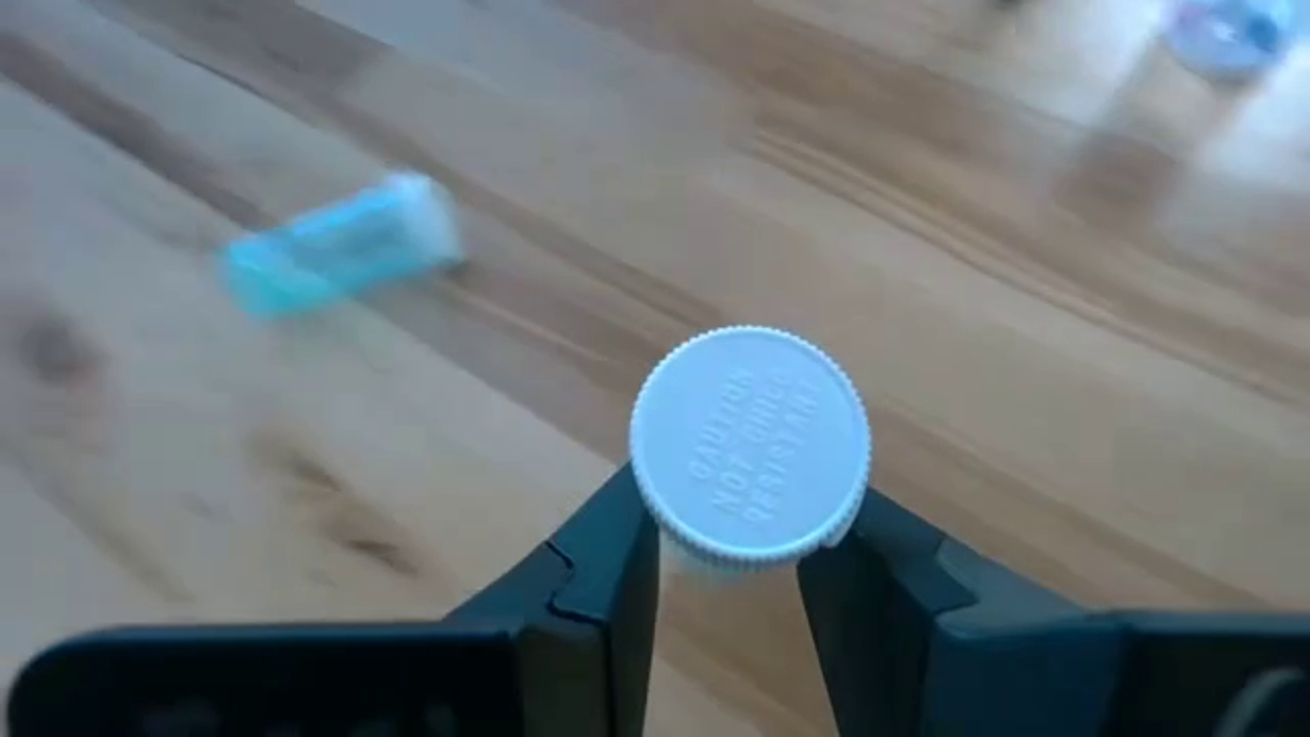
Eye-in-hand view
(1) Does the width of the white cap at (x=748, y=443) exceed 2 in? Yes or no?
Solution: no
